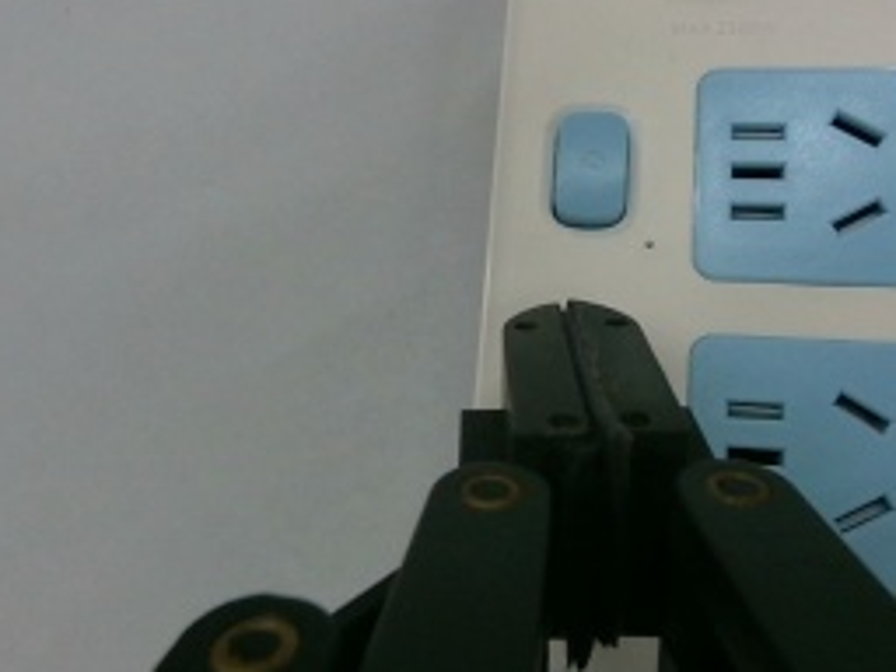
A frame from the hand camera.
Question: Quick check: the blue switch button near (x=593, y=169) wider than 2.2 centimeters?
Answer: No.

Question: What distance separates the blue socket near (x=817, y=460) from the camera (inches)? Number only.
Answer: 4.1

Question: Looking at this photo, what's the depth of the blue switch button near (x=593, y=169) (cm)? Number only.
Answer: 11.6

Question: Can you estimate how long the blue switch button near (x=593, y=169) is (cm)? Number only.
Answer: 1.8

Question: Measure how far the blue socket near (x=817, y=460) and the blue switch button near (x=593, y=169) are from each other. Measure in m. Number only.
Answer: 0.053

